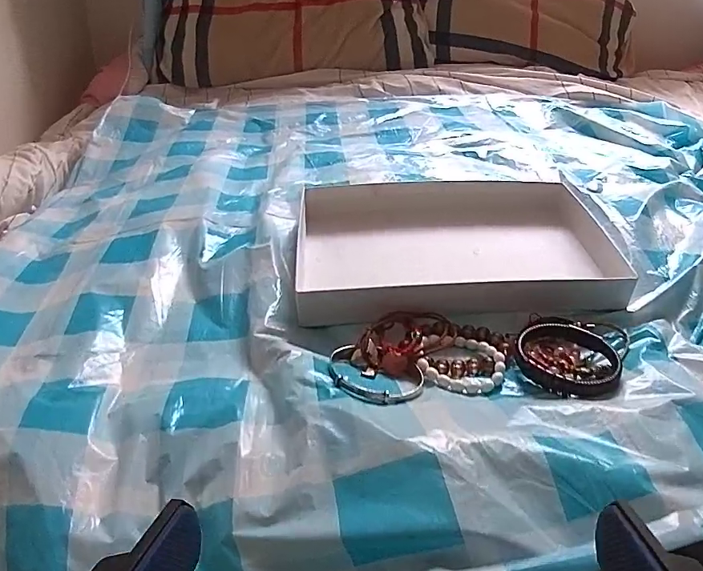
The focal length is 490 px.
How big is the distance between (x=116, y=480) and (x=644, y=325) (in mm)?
417

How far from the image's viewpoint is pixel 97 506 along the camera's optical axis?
0.799 feet

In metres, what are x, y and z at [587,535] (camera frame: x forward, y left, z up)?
(0.202, -0.117, -0.121)

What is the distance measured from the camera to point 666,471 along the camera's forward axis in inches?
8.79

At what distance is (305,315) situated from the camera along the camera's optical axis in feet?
1.277

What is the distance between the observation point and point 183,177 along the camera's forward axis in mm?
649

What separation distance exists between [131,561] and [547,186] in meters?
0.544

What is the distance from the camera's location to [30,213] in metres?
0.626

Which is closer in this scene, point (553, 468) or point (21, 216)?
point (553, 468)

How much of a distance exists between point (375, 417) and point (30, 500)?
22.0 cm

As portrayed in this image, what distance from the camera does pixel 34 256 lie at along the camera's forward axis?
497 mm

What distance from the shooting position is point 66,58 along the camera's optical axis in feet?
3.447

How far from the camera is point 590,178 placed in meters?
0.585

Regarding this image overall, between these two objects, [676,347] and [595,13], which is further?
[595,13]

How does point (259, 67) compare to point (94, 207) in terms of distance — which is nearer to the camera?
point (94, 207)

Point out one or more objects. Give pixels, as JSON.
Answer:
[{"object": "white bead bracelet", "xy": [466, 371]}, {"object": "silver bangle", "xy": [374, 387]}, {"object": "shallow white box", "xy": [310, 247]}]

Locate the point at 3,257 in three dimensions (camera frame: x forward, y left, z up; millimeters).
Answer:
(477, 409, 51)

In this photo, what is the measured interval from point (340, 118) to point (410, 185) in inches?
15.95
